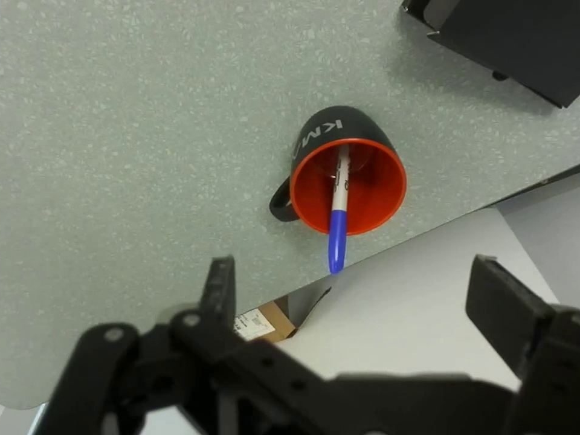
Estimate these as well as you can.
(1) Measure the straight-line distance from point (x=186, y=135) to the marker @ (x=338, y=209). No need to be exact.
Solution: 6 inches
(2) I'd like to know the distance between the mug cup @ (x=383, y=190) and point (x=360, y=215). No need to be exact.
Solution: 1 inch
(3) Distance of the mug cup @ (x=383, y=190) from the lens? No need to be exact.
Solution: 15 inches
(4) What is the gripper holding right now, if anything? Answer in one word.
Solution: Nothing
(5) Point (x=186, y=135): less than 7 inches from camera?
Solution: Nope
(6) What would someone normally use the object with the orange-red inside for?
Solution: Drinking hot beverages
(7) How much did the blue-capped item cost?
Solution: Can't tell from the photo
